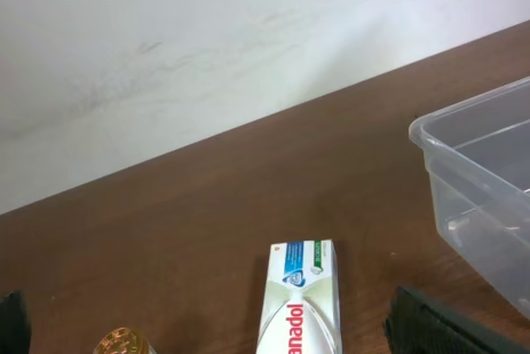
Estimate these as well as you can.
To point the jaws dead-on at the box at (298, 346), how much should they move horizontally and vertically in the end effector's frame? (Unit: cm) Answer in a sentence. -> It's 5.6 cm right and 12.7 cm down in the gripper's frame.
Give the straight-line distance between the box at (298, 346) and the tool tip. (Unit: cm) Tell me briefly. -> The box at (298, 346) is 16.6 cm away.
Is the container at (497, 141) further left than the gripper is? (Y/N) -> N
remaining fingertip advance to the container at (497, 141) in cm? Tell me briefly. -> Estimated 19.3 cm.
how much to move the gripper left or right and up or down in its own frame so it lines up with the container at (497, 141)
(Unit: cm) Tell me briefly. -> Shift 21.9 cm right and 2.7 cm down.
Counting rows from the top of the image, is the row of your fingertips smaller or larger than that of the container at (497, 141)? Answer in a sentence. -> The row number is larger for the fingertips.
